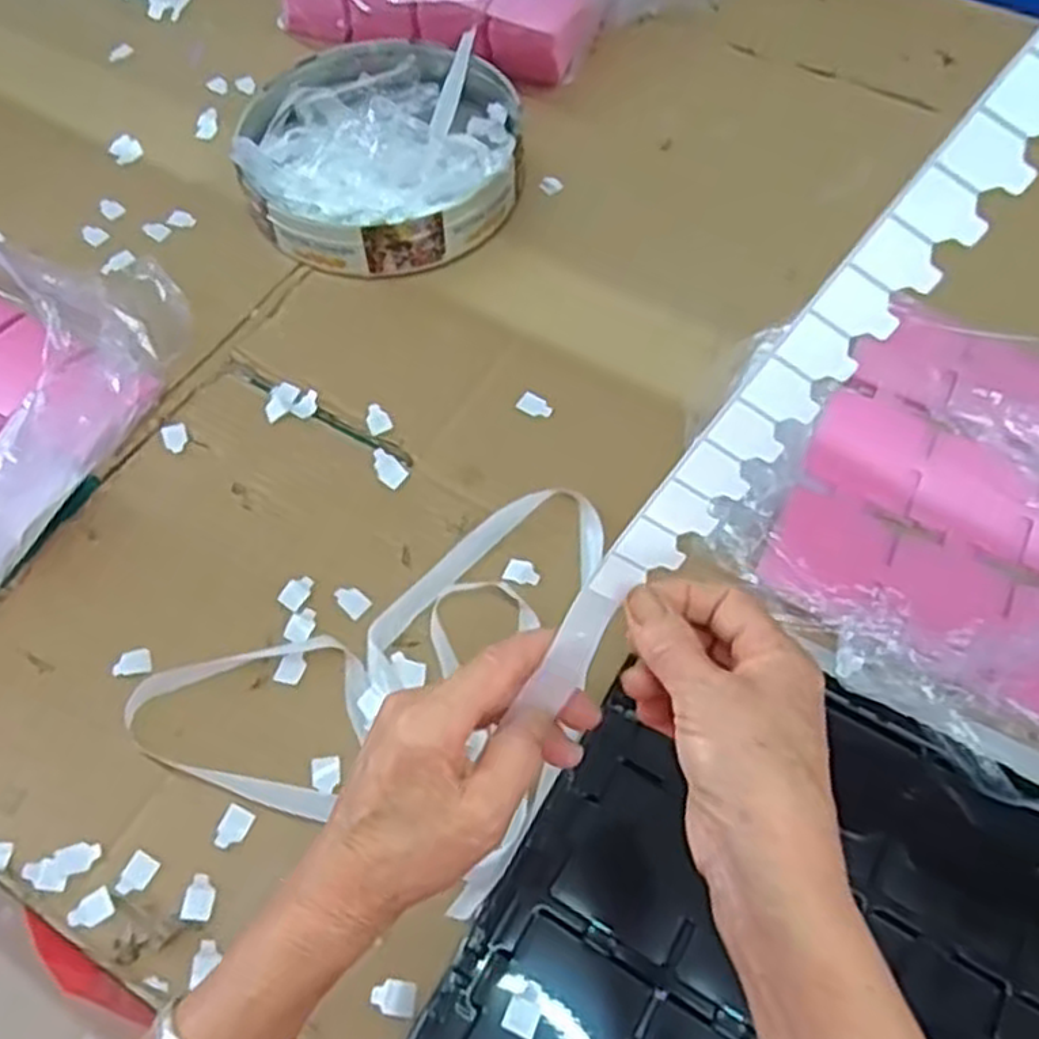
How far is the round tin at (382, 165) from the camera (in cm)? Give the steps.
Opposite edges: (232, 159), (521, 159)
Actual size ≈ 27.1 cm
Size in the image = 521 - 232 = 289 px
Focal length ≈ 920 px
Distance = focal length × actual size / size in the image = 920 × 27.1 / 289 = 86.3 cm
